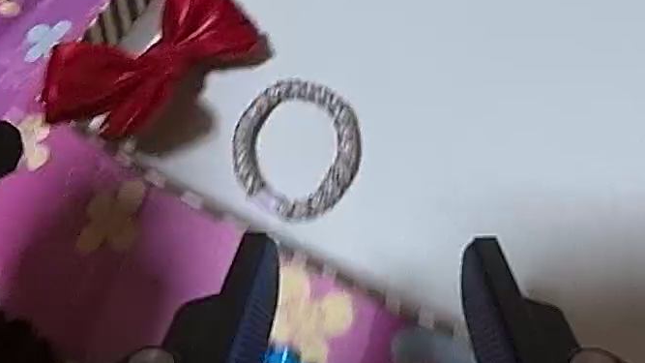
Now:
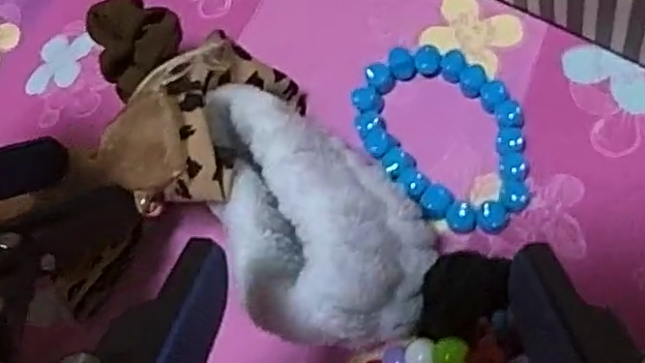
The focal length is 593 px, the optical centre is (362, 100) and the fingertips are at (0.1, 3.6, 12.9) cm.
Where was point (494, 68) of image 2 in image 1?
[324, 359]
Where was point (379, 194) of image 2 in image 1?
out of view
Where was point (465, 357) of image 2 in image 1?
out of view
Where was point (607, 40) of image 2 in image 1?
[432, 331]
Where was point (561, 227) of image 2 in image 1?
out of view
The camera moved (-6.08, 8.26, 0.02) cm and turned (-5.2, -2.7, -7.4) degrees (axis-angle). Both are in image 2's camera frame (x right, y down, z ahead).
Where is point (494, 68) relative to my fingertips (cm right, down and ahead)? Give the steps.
Match in image 1: (324, 359)
Lens distortion: too large to triangulate
Depth ~ 20.4 cm
Right of the camera = (x - centre x) * depth / focal length = (494 - 362) * 20.4 / 593 = 4.5 cm
Down from the camera = (y - centre y) * depth / focal length = (68 - 100) * 20.4 / 593 = -1.1 cm
From the fingertips = (right, down, depth) - fingertips = (4.5, -1.1, 20.4) - (0.1, 3.6, 12.9) = (4.4, -4.7, 7.5) cm
Between the fingers? no
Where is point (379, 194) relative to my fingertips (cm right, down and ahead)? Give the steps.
Match in image 1: out of view, so can't triangulate
Depth ~ 15.5 cm
Right of the camera = (x - centre x) * depth / focal length = (379 - 362) * 15.5 / 593 = 0.4 cm
Down from the camera = (y - centre y) * depth / focal length = (194 - 100) * 15.5 / 593 = 2.5 cm
From the fingertips = (right, down, depth) - fingertips = (0.4, 2.5, 15.5) - (0.1, 3.6, 12.9) = (0.3, -1.1, 2.6) cm
Between the fingers? no
